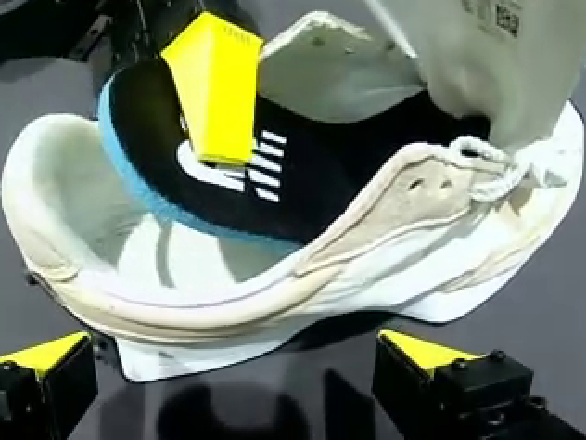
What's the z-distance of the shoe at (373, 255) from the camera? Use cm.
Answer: 11.0 centimeters
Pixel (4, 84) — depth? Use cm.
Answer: 26.8 centimeters
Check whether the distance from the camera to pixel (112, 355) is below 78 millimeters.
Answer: no
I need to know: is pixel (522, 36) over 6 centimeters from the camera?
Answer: yes
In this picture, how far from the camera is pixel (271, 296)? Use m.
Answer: 0.107 meters
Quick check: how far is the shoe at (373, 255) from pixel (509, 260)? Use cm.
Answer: 9.1 centimeters
